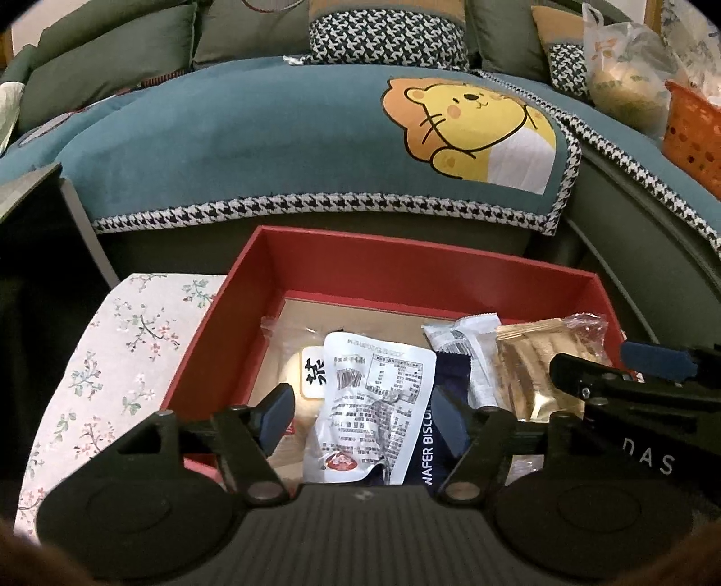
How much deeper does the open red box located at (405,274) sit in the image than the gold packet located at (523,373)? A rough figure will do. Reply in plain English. 77 mm.
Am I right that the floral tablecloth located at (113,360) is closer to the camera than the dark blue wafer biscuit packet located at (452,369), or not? nope
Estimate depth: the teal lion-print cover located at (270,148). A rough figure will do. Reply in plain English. About 335 mm from the camera.
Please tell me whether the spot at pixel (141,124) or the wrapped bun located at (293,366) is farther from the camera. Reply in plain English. It would be the spot at pixel (141,124).
